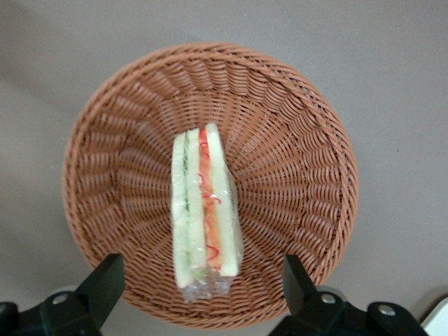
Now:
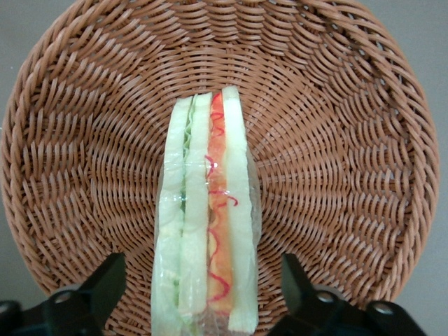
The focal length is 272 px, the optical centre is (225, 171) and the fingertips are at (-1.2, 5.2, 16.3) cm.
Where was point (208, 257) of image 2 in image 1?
[205, 236]
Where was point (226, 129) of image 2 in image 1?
[210, 154]
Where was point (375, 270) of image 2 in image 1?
[327, 237]
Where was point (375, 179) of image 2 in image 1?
[321, 174]
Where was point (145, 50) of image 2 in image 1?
[150, 103]
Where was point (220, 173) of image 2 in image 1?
[208, 184]
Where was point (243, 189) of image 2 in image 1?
[224, 192]
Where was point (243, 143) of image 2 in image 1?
[222, 162]
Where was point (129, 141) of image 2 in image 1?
[145, 166]
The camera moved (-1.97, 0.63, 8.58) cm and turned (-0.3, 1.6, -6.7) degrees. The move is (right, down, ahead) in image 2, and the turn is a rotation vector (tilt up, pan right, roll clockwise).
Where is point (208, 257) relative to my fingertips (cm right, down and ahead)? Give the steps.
Same point in image 1: (205, 236)
Lens distortion: small
Corrected for the turn = (205, 236) rotated by (0.3, -1.6, 6.7) degrees = (190, 231)
Parallax in y = 231 - 257 = -26 px
Pixels from centre = 231 - 171 = 60 px
Depth = (focal length · move down - pixels from centre · move ahead) / parallax = (272 · 0.63 - 60 · 8.58) / (-26) = (171.36 - 514.8) / (-26) = -343.44 / (-26) = 13.2 cm
Right of the camera = (x - centre x) · depth / focal length = (208 - 225) · 13.2 / 272 = -0.8 cm
Down from the camera = (y - centre y) · depth / focal length = (257 - 171) · 13.2 / 272 = 4.2 cm
From the fingertips = (right, down, depth) - fingertips = (-0.8, 4.2, 13.2) - (-1.2, 5.2, 16.3) = (0.4, -1.0, -3.1) cm
Would the fingertips close on that exact spot? maybe
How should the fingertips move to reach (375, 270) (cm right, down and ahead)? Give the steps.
Same point in image 1: (327, 237)
Lens distortion: small
Corrected for the turn = (327, 237) rotated by (0.3, -1.6, 6.7) degrees = (310, 246)
Parallax in x = 310 - 375 = -65 px
Pixels from centre = 310 - 225 = 85 px
Depth = (focal length · move right - pixels from centre · move ahead) / parallax = (272 · (-1.97) - 85 · 8.58) / (-65) = (-535.84 - 729.3) / (-65) = -1265.14 / (-65) = 19.5 cm
Right of the camera = (x - centre x) · depth / focal length = (375 - 225) · 19.5 / 272 = 10.8 cm
Down from the camera = (y - centre y) · depth / focal length = (270 - 171) · 19.5 / 272 = 7.1 cm
From the fingertips = (right, down, depth) - fingertips = (10.8, 7.1, 19.5) - (-1.2, 5.2, 16.3) = (12.0, 1.9, 3.2) cm
Would the fingertips close on that exact spot? no
